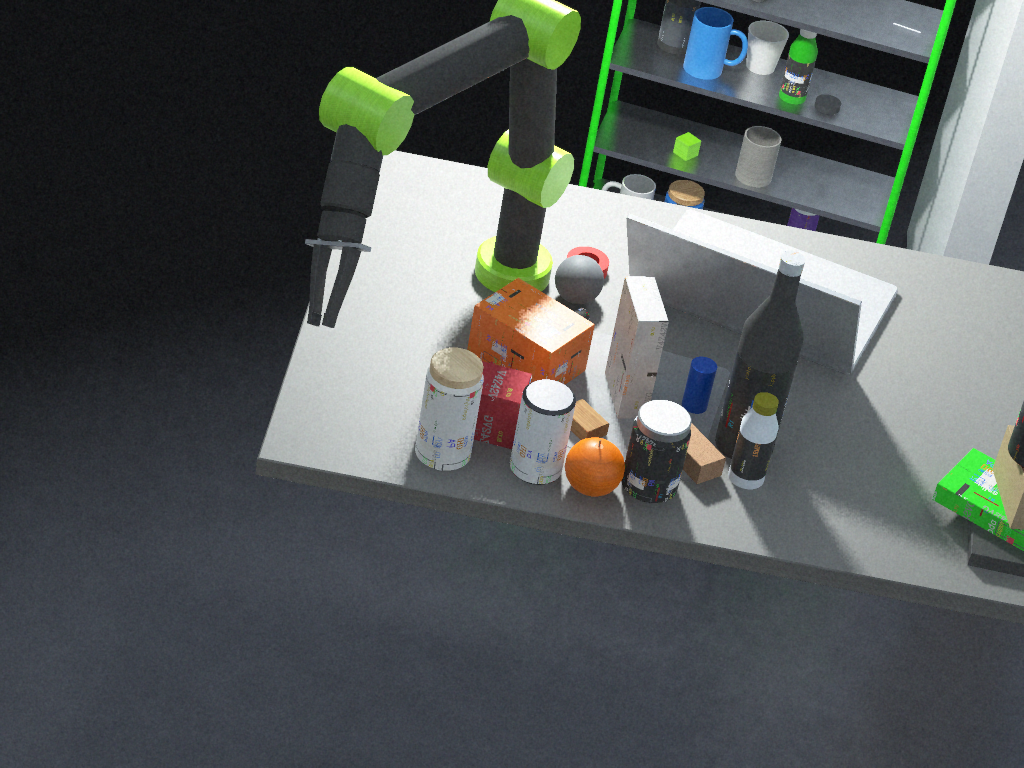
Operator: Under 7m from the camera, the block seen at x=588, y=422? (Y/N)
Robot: Y
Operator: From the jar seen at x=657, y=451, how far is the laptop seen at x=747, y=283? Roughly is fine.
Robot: 0.3m
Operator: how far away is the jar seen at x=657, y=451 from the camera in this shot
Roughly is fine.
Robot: 3.0m
